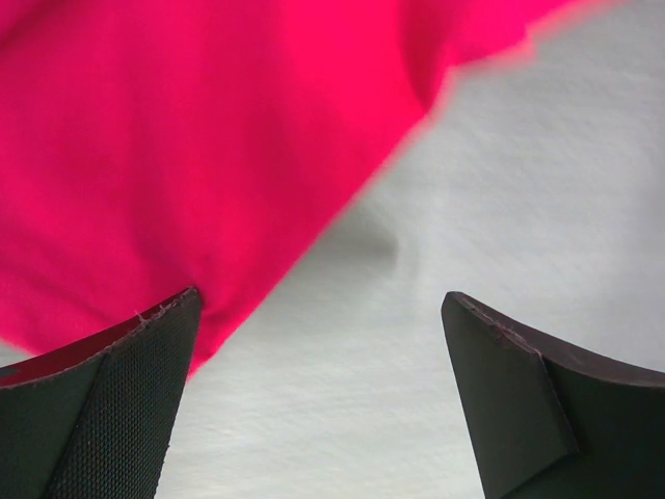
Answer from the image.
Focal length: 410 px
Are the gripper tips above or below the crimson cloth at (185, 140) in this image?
Below.
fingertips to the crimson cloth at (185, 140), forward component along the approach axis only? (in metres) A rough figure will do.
0.03 metres.
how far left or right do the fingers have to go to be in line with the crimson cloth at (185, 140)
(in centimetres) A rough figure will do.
Left: 4 centimetres.
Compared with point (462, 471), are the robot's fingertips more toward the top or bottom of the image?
Top.
